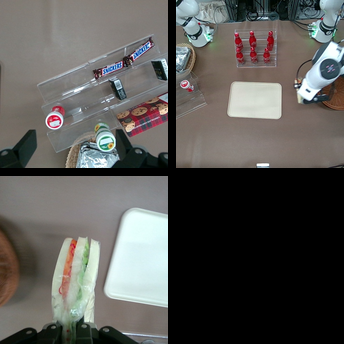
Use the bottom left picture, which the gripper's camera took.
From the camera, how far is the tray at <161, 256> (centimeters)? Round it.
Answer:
39 cm.
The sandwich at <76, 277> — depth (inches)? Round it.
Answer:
6 in.
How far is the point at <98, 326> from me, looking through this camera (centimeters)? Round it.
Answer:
47 cm.
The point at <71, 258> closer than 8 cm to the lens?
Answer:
No.
